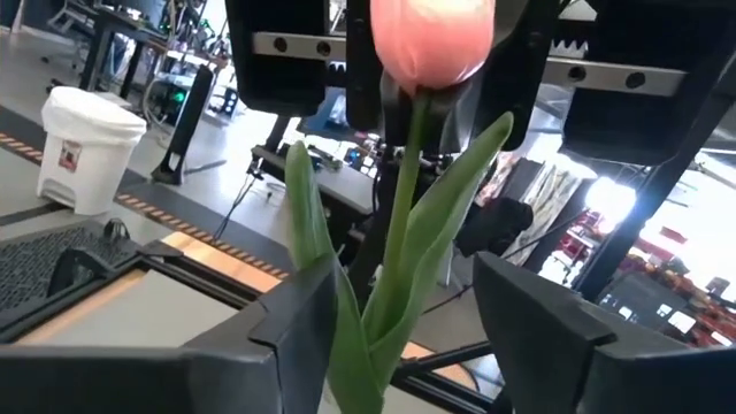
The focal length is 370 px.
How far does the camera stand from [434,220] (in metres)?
0.108

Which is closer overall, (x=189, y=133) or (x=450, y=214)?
(x=450, y=214)

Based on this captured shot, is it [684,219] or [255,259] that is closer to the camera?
[255,259]

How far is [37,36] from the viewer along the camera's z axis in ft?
14.811

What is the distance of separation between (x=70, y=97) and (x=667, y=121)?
2565mm

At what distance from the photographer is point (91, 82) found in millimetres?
3578

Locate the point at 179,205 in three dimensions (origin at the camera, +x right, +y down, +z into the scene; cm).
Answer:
(-143.8, -4.1, 279.1)

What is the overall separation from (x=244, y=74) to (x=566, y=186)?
4.366m

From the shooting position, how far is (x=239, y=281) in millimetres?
761

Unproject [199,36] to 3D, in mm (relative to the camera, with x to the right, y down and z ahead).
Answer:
(-1921, -1955, 4138)

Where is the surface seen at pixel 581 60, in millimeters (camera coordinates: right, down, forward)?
(79, -57, 139)

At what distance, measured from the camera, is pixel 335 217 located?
1.203 meters

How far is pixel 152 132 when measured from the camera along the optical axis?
3779 millimetres

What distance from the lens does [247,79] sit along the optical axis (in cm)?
16.9

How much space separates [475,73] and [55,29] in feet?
20.103

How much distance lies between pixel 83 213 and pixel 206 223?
757mm

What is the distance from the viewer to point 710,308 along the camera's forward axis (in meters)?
3.177

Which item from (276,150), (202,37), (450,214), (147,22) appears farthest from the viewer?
(202,37)

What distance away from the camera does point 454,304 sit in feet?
11.764

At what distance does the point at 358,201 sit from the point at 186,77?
3826mm

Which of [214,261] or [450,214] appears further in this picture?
[214,261]

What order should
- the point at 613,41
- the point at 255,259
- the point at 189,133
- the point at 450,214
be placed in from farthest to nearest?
1. the point at 189,133
2. the point at 255,259
3. the point at 613,41
4. the point at 450,214

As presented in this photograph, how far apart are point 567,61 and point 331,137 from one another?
1274mm
